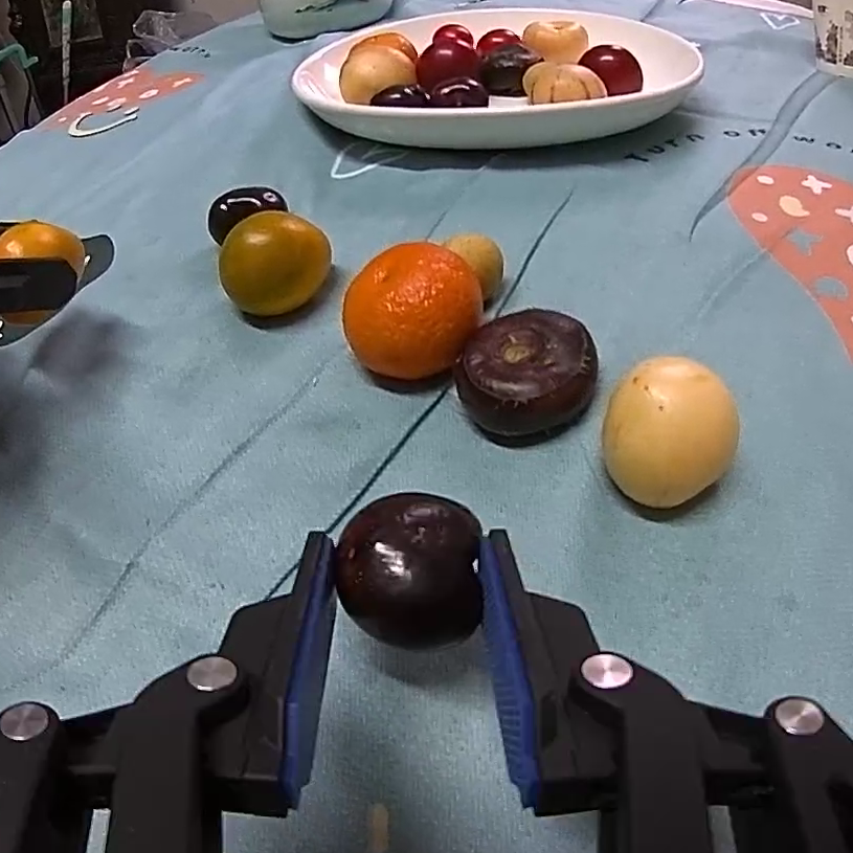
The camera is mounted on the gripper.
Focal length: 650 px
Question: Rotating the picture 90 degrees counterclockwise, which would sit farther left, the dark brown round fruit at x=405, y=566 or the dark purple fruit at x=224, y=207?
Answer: the dark purple fruit

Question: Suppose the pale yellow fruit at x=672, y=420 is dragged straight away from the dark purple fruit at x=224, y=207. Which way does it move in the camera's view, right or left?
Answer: right

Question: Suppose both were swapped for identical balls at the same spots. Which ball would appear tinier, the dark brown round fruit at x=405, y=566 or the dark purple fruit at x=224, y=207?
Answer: the dark purple fruit

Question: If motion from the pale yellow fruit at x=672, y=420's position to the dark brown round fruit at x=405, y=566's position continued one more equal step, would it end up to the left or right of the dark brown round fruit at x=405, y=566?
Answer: left

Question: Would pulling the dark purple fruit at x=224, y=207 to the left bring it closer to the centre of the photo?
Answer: no

